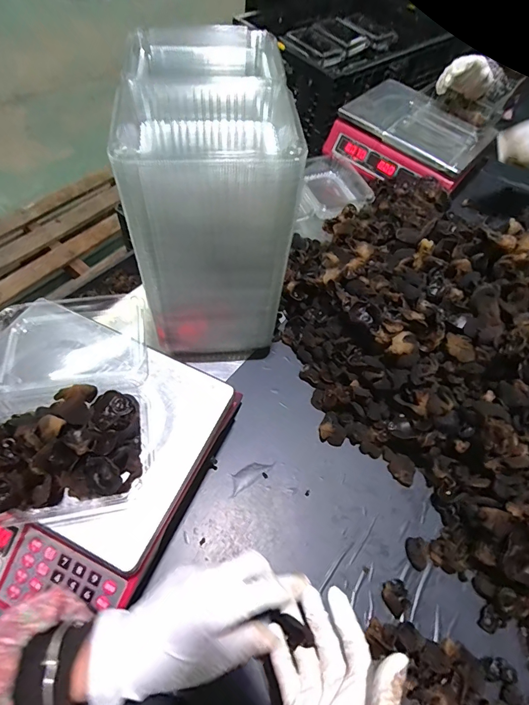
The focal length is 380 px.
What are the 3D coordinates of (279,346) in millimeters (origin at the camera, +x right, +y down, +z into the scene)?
(25, -10, 634)

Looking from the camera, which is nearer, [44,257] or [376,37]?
[376,37]

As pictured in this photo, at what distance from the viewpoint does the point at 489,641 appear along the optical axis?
44.9cm

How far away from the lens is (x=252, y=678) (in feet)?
1.355

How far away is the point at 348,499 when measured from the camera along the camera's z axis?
0.517 meters

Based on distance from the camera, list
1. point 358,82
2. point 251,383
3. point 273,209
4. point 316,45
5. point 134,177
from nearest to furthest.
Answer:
point 134,177, point 273,209, point 251,383, point 358,82, point 316,45

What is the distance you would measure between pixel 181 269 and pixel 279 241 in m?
0.116

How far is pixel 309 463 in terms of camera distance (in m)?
0.536

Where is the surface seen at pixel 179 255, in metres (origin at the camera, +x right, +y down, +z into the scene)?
(-0.093, -0.106, 0.418)

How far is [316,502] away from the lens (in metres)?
0.512

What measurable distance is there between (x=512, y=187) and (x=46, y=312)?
1017 mm

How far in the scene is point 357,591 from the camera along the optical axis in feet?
1.523

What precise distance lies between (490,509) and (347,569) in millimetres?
190

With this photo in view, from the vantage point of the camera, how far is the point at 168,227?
0.385 metres

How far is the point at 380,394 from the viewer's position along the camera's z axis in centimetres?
56.7

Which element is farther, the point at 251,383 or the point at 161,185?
the point at 251,383

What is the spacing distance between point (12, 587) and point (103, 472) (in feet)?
0.559

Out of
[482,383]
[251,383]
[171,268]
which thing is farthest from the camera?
[251,383]

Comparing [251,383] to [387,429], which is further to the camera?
[251,383]

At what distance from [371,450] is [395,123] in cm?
68.0

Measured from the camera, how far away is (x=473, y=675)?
418 mm

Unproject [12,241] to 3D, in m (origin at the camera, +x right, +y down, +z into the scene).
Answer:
(-1.013, -0.444, 1.542)

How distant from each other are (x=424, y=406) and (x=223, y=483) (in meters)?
0.283
